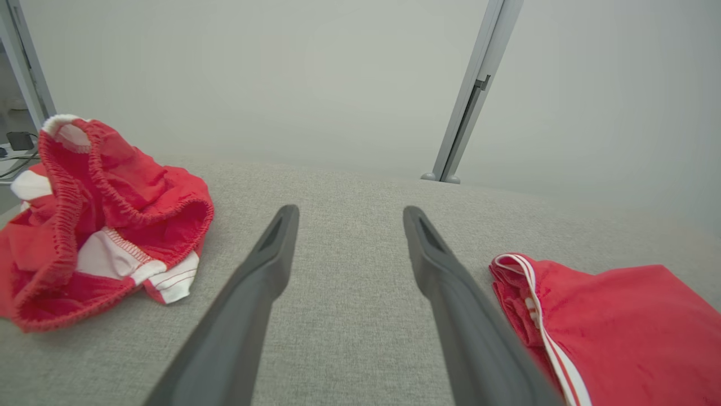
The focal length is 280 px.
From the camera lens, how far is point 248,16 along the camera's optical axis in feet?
1.798

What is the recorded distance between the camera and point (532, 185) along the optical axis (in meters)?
0.765

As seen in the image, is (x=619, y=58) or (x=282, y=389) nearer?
(x=282, y=389)

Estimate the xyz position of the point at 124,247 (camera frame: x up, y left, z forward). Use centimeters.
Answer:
(-3.8, 17.6, 20.1)

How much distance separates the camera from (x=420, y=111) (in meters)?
0.653

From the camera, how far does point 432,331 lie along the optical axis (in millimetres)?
208

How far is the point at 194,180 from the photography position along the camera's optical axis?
27.8 centimetres

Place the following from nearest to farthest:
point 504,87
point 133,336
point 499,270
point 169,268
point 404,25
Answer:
point 133,336 < point 169,268 < point 499,270 < point 404,25 < point 504,87

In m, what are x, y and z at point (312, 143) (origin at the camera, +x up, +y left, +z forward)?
(0.132, 0.117, 0.694)

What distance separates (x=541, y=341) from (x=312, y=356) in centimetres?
16.3

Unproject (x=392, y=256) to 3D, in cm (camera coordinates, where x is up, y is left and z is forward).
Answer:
(-5.9, -3.3, 26.9)

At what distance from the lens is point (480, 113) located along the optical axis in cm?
66.0

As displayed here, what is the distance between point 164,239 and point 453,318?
0.251m

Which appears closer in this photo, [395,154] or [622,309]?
[622,309]

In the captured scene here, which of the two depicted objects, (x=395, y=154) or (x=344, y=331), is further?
(x=395, y=154)

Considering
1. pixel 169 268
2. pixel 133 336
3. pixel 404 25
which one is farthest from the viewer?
pixel 404 25

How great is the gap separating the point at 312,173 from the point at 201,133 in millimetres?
438

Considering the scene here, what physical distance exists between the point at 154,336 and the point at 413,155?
63.7cm

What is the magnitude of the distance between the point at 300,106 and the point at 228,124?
184 millimetres

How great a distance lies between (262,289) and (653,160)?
41.73 inches

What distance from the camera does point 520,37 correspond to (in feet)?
1.871

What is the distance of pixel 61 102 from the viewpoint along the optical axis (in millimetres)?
635

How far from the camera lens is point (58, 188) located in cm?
16.1
